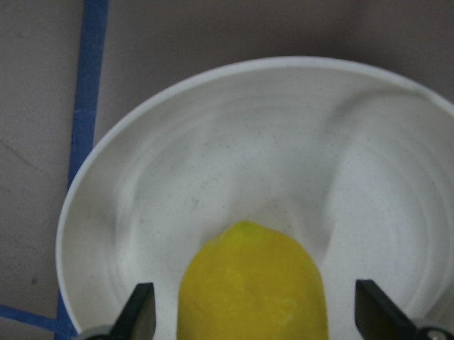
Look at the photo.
finger-to-lemon seen at <251, 282> gap: 5.5 centimetres
finger alignment to the cream plate seen at <284, 127>: Right by 1.1 centimetres and up by 7.9 centimetres
depth reading for the cream plate seen at <284, 127>: 13.9 centimetres
